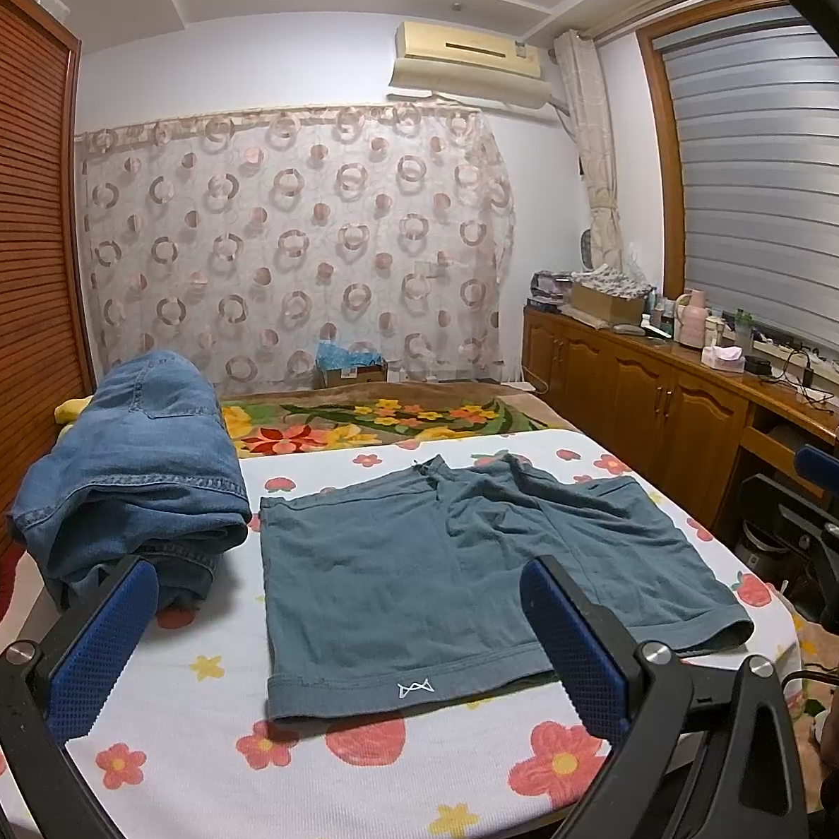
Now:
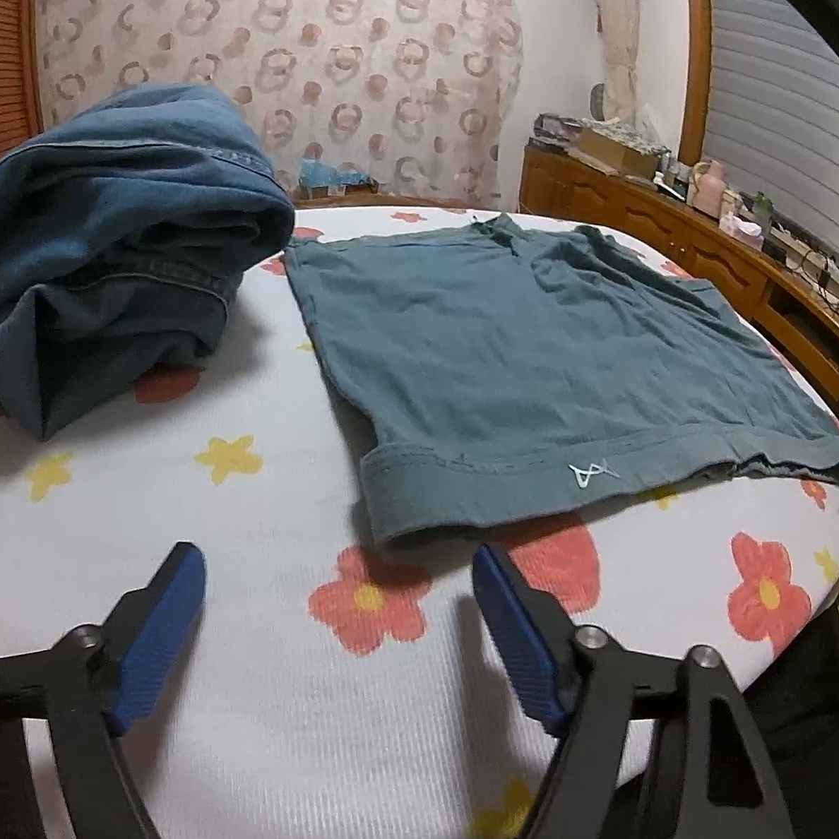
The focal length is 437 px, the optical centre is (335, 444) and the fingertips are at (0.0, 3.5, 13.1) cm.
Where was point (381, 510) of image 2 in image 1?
[270, 705]
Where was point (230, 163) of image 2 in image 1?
[206, 490]
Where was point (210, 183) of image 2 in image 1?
[193, 512]
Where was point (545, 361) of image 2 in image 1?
[418, 606]
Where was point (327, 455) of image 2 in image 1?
[260, 669]
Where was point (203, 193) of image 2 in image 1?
[189, 521]
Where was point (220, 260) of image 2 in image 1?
[205, 547]
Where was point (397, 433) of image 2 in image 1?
[285, 668]
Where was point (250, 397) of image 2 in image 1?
[223, 631]
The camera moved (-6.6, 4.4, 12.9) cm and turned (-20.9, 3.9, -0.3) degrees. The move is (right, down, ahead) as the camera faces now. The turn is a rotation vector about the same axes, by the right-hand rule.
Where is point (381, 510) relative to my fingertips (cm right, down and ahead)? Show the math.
Same point in image 1: (270, 705)
Lens distortion: too large to triangulate
Estimated depth ≈ 12.2 cm
Right of the camera = (x - centre x) · depth / focal length = (381 - 335) · 12.2 / 437 = 1.3 cm
Down from the camera = (y - centre y) · depth / focal length = (510 - 444) · 12.2 / 437 = 1.8 cm
From the fingertips = (right, down, depth) - fingertips = (1.3, 1.8, 12.2) - (0.0, 3.5, 13.1) = (1.3, -1.7, -0.9) cm
If I closed now, would that point be between the fingertips? maybe
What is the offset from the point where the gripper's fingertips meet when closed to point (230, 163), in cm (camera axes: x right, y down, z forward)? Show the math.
Same point in image 1: (206, 490)
Lens distortion: too large to triangulate
Estimated depth ≈ 15.4 cm
Right of the camera ≈ -4.5 cm
Down from the camera ≈ -11.9 cm
From the fingertips = (right, down, depth) - fingertips = (-4.5, -11.9, 15.4) - (0.0, 3.5, 13.1) = (-4.5, -15.4, 2.3) cm
If I closed now, would that point be between the fingertips? no
